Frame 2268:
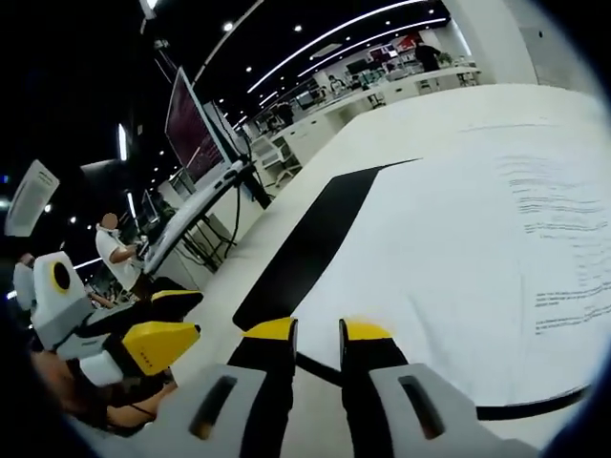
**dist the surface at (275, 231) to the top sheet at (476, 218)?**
30.8 cm

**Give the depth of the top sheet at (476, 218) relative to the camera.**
13.9 cm

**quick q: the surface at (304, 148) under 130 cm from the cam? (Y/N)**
N

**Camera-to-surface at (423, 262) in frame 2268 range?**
14.9 cm

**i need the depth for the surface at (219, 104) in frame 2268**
410.9 cm

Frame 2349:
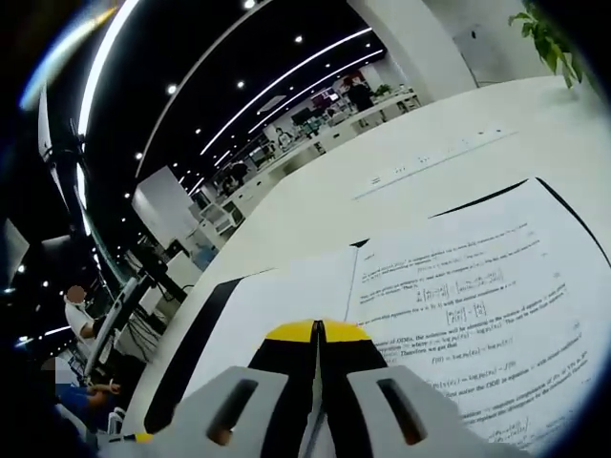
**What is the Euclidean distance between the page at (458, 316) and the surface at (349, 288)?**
8.5 cm

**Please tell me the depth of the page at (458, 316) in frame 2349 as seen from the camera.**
7.9 cm

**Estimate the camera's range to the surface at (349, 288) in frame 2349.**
14.9 cm

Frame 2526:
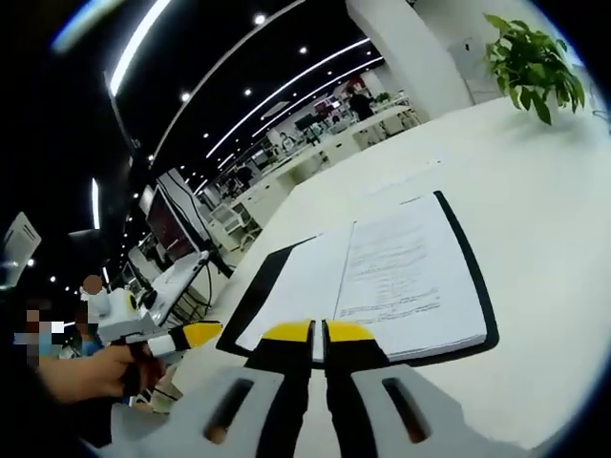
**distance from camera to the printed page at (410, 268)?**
24.2 cm

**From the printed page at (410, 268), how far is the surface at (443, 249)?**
5.3 cm

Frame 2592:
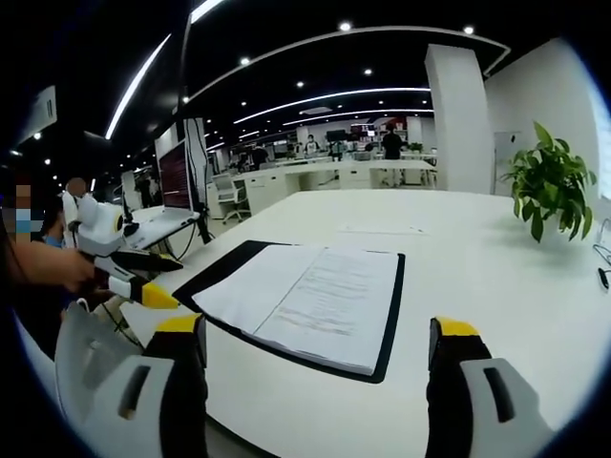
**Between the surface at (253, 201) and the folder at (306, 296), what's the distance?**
281.7 cm

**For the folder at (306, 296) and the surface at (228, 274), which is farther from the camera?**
the surface at (228, 274)

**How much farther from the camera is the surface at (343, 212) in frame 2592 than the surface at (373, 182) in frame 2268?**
48.6 cm

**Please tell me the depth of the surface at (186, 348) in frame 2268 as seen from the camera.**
8.4 cm

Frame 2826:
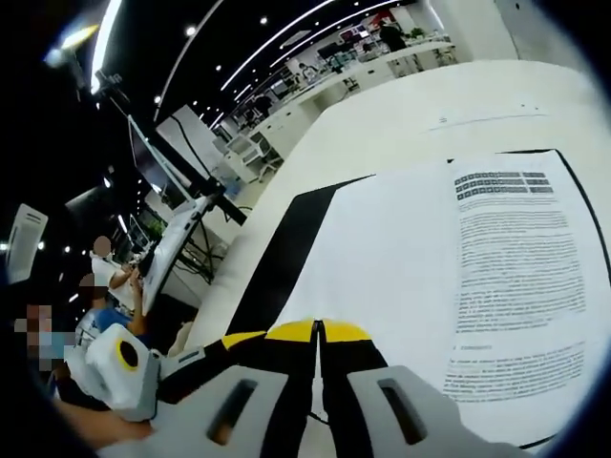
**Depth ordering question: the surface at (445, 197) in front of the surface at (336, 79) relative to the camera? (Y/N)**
Y

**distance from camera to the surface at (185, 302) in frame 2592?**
36.7 cm

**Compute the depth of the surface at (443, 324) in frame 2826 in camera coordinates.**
11.6 cm

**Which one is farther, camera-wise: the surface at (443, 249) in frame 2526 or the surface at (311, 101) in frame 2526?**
the surface at (311, 101) in frame 2526

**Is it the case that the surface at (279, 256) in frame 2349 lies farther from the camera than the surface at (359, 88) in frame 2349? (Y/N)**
N

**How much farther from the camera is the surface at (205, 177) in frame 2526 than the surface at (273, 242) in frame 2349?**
496.7 cm

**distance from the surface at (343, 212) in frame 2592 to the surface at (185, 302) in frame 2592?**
62.7 cm

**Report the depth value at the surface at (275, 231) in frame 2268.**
35.8 cm

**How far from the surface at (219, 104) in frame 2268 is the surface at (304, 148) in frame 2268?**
363.2 cm

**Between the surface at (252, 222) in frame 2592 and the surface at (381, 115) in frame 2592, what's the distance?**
616.6 cm

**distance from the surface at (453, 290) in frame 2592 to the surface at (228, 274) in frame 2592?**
50.1 cm

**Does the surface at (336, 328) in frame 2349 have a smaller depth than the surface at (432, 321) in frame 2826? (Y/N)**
Y

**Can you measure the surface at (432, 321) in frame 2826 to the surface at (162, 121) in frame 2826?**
513.1 cm

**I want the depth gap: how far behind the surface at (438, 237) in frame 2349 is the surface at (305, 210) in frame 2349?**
25.3 cm

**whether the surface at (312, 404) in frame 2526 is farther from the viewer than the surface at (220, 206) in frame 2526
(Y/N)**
N

